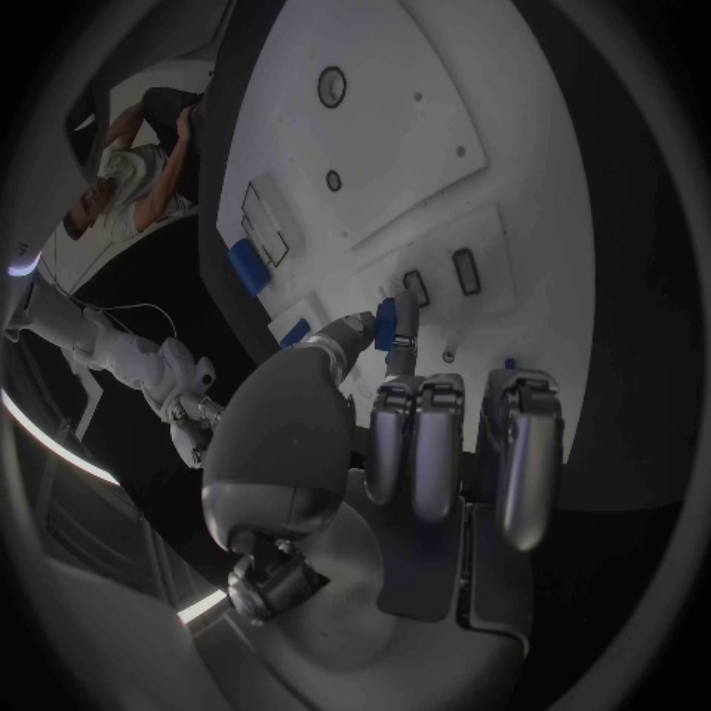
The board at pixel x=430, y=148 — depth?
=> 81 mm.
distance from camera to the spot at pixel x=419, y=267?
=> About 127 mm from the camera.
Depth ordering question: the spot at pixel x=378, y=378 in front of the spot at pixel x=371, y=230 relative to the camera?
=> No.
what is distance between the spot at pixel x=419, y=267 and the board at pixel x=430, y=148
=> My estimate is 61 mm.
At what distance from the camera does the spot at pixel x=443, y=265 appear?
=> I'd say 116 mm.
